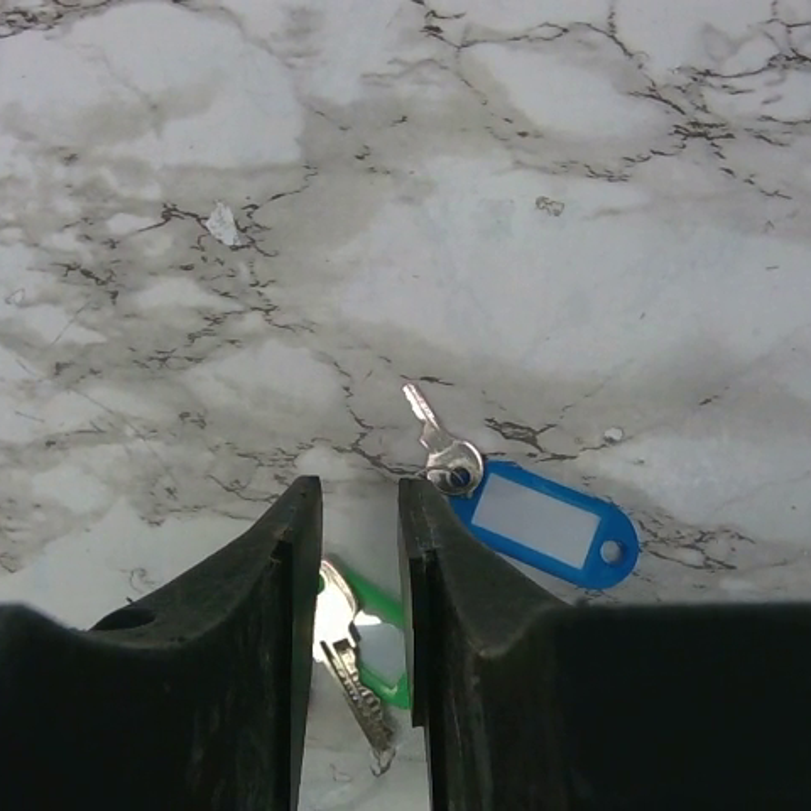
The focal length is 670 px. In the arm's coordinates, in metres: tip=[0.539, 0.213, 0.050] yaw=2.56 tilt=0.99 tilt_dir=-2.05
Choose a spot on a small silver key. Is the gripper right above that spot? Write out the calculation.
Small silver key: at (451, 468)
Spot straight below the gripper: (379, 488)
Error right in the image ≈ 0.019 m
Error up in the image ≈ 0.005 m
Image right, in the arm's axes = (cos(yaw), sin(yaw)) = (cos(2.56), sin(2.56)) = (-0.836, 0.549)
Image up, in the arm's axes = (-sin(yaw), cos(yaw)) = (-0.549, -0.836)
Move = error right × image right + error up × image up = 0.019 × (-0.836, 0.549) + 0.005 × (-0.549, -0.836) = (-0.019, 0.006) m
Goal = tip + move = (0.539, 0.213) + (-0.019, 0.006) = (0.520, 0.219) m
Length of the move = √((-0.019)² + 0.006²) = 0.01992 m
Lined up (within 0.02 m)? 0.01992 < 0.02, so yes
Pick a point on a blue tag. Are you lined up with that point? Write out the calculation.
Blue tag: at (568, 533)
Spot straight below the gripper: (379, 488)
Error right in the image ≈ 0.049 m
Error up in the image ≈ -0.011 m
Image right, in the arm's axes = (cos(yaw), sin(yaw)) = (cos(2.56), sin(2.56)) = (-0.836, 0.549)
Image up, in the arm's axes = (-sin(yaw), cos(yaw)) = (-0.549, -0.836)
Move = error right × image right + error up × image up = 0.049 × (-0.836, 0.549) + (-0.011) × (-0.549, -0.836) = (-0.035, 0.036) m
Goal = tip + move = (0.539, 0.213) + (-0.035, 0.036) = (0.504, 0.249) m
Length of the move = √((-0.035)² + 0.036²) = 0.050 m
Lined up (within 0.02 m)? 0.050 ≥ 0.02, so no
